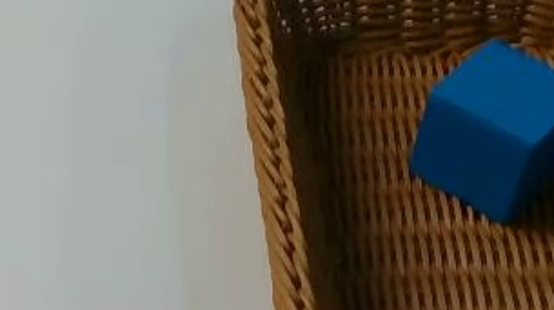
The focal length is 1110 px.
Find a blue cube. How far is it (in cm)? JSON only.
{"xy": [502, 118], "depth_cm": 47.6}
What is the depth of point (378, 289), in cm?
48.7
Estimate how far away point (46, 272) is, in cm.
51.0
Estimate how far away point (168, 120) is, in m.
0.57
